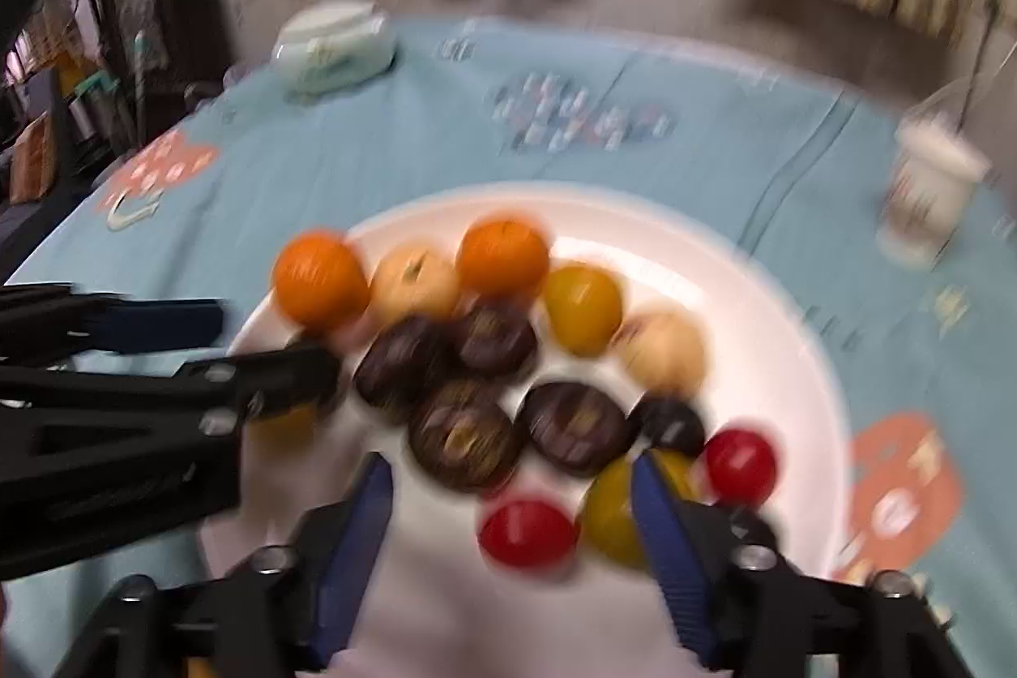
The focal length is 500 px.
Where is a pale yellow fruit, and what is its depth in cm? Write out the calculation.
Location: (658, 345)
Opposite edges: (615, 340), (706, 360)
Apparent span = sqrt((706 - 615)^2 + (360 - 340)^2) = 93 px
Physical span: about 3.8 cm
Depth = focal length * physical span / apparent span = 500 * 3.8 / 93 = 20.4 cm
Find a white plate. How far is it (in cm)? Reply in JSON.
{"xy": [478, 671], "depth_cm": 13.9}
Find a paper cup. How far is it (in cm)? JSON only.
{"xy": [928, 180], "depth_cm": 22.0}
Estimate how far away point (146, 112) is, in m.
1.24
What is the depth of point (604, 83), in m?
0.42
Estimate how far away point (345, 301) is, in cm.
19.8
